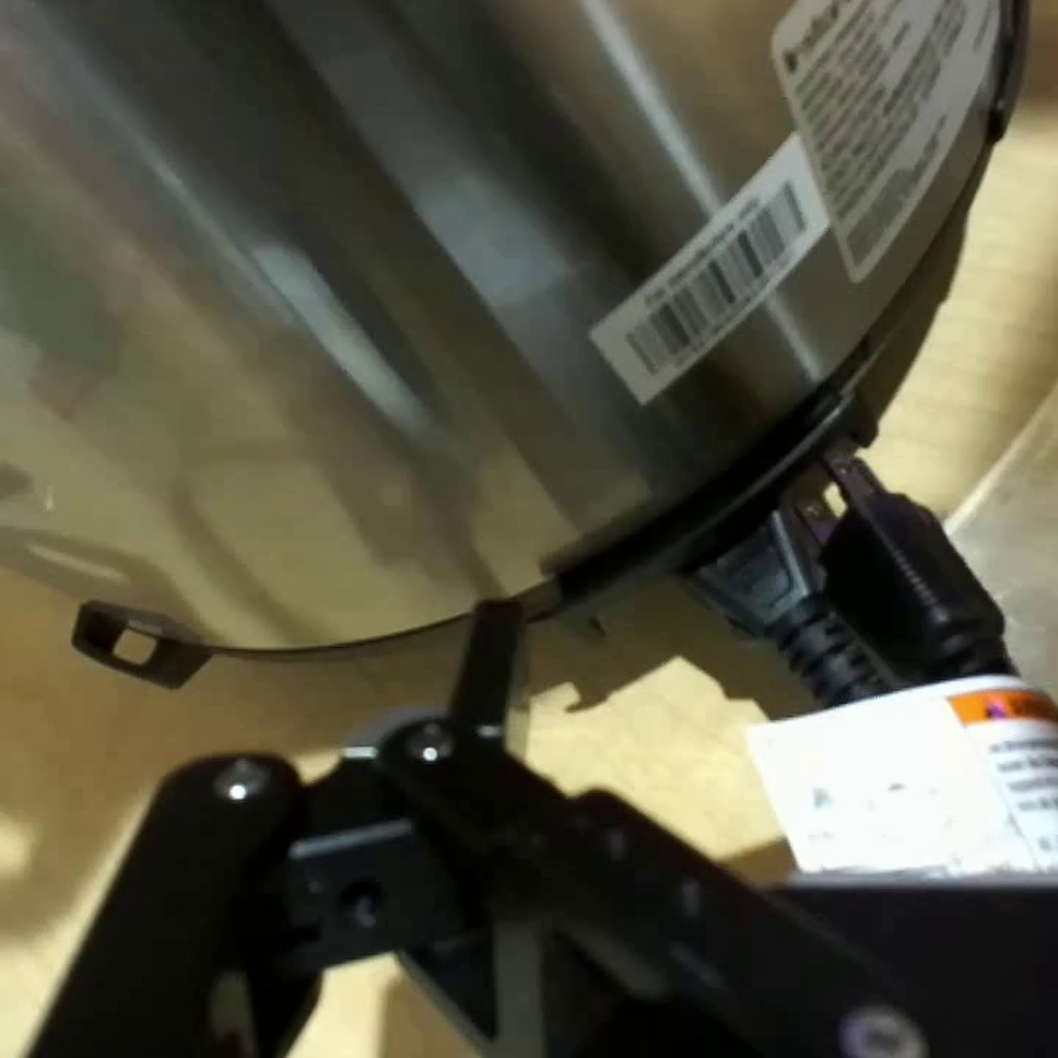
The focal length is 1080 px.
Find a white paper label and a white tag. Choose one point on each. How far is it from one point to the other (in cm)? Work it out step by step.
White paper label: at (660, 332), depth ≈ 15.5 cm
White tag: at (935, 781), depth ≈ 14.5 cm
Gap across the image ≈ 7.2 cm
Depth gap = 15.5 - 14.5 = 1.0 cm
Straight-line distance = √(gap across the image² + depth gap²) = √(7.2² + 1.0²) = 7.3 cm
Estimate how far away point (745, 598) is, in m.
0.192
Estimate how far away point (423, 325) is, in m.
0.138
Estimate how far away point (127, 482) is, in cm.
15.4
